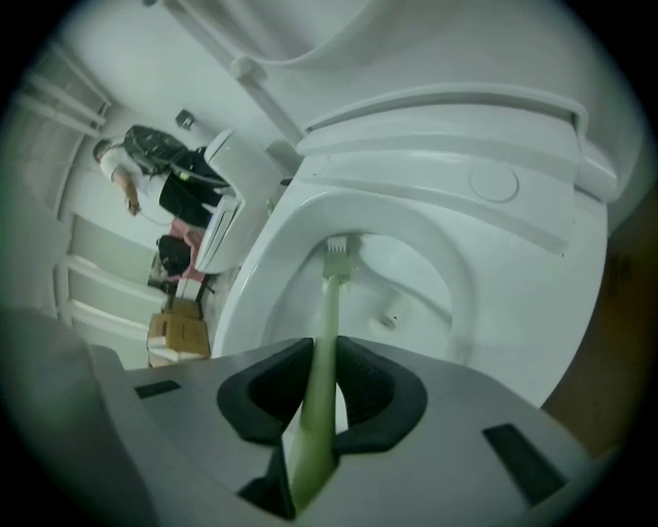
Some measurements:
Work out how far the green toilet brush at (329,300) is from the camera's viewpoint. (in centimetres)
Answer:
Roughly 13.9 centimetres from the viewpoint.
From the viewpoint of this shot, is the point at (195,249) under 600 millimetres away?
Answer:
no
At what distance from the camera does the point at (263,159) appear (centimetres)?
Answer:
Its depth is about 56.4 centimetres.
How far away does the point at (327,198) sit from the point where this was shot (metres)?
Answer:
It's roughly 0.192 metres from the lens.
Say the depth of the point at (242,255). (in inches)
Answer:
Approximately 30.6 inches.
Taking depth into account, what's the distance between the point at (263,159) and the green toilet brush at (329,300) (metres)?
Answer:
Looks like 0.691 metres.
